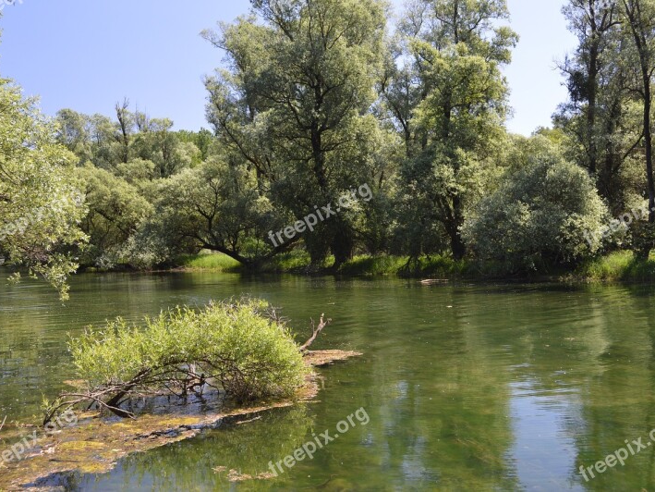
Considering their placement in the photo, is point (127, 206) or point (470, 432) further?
point (127, 206)

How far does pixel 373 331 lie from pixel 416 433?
10.7 metres

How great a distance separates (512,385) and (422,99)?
38.7m

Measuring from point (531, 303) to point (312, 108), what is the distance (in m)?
26.8

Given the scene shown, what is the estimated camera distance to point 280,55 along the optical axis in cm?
4649

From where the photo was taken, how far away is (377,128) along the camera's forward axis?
48.4 metres

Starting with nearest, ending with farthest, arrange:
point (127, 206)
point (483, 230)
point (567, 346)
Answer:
point (567, 346), point (483, 230), point (127, 206)

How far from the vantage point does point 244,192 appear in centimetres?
5526

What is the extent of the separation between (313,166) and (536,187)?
19.3m

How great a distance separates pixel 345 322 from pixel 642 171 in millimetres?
28419

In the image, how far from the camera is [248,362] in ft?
40.5

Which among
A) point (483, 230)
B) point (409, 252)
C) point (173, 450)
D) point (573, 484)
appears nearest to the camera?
point (573, 484)

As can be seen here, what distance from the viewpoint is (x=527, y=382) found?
44.1 ft

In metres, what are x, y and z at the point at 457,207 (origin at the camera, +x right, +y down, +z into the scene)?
(9.43, -2.78, 43.14)

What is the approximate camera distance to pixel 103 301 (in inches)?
1281

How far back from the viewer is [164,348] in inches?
471

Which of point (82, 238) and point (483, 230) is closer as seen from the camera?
point (82, 238)

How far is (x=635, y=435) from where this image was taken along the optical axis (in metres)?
9.71

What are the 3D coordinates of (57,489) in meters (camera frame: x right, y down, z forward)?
(-3.80, 3.43, 8.56)

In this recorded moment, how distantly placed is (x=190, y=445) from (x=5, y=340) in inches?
545

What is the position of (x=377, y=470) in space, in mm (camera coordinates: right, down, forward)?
(740, 3319, 8866)

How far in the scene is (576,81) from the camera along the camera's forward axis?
134ft

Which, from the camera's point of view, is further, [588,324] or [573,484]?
[588,324]
